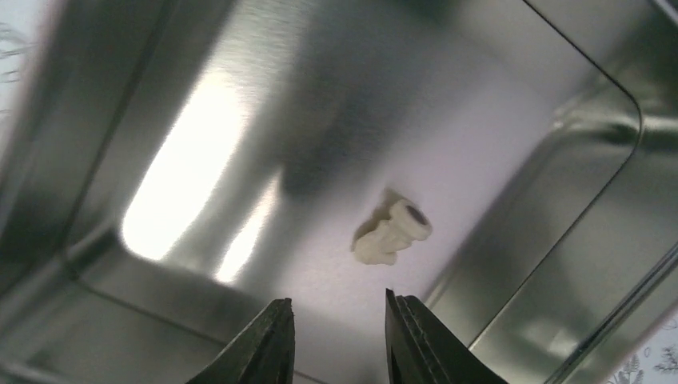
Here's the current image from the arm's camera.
(1) Which is nearer in depth, the surface at (x=424, y=147) or the surface at (x=424, y=314)?
Solution: surface at (x=424, y=314)
(2) Find the distance between the surface at (x=485, y=155) and the camera. Use centimeters. Digits only.
Solution: 14.3
(3) i need the depth for the surface at (x=380, y=17)
Use centimeters. Digits only.
Solution: 12.1
(4) Can you tell if the surface at (x=277, y=262) is closer to the camera than the surface at (x=230, y=82)? Answer yes or no.
Solution: No
(5) Distance of the surface at (x=423, y=99) from the lens? Use centimeters. Digits only.
Solution: 13.2
(6) need distance the surface at (x=485, y=155) to the surface at (x=277, y=262)
Use centimeters. Digits only.
Solution: 9.9
